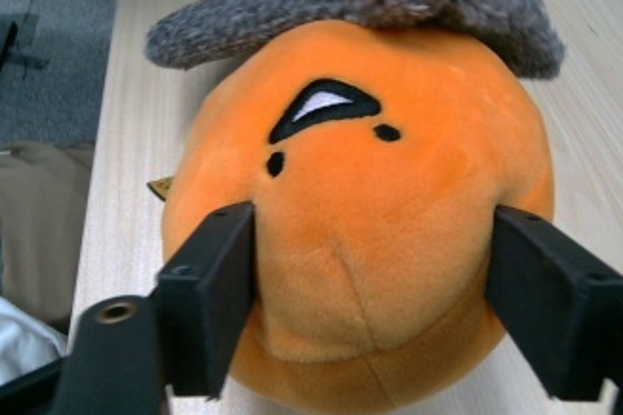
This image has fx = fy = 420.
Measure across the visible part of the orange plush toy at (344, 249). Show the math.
Real span ≈ 9.7 cm
Edge pixels: (291, 404), (420, 29)
Span in pixels = sqrt((420 - 291)^2 + (404 - 29)^2) = 397 px
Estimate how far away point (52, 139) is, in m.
0.99
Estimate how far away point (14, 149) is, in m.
0.30
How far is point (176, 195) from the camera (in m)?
0.10
